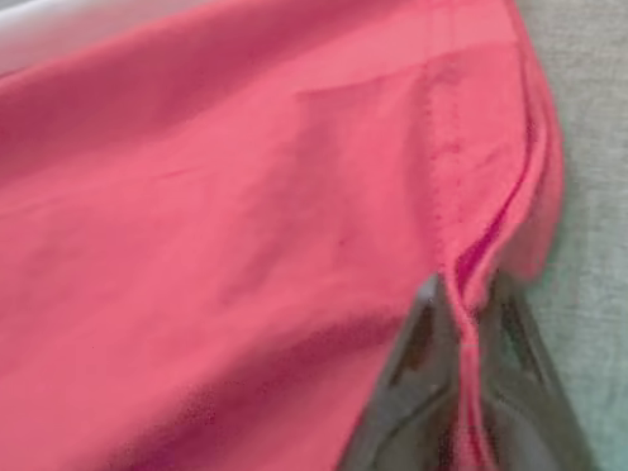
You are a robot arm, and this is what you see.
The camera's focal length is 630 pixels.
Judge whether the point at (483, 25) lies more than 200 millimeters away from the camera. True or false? False.
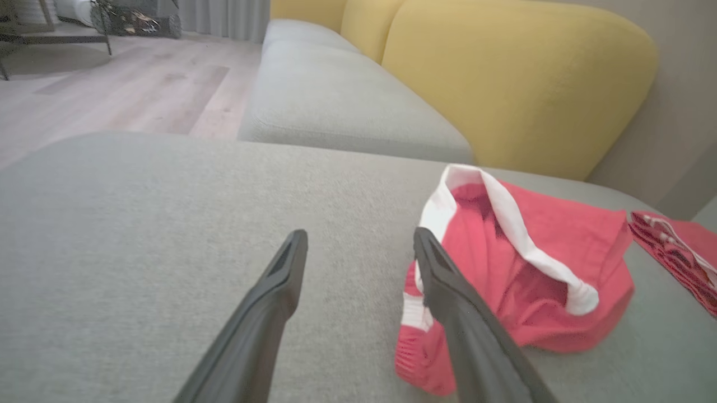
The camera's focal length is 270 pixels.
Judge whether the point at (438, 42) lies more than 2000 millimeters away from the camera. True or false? False.
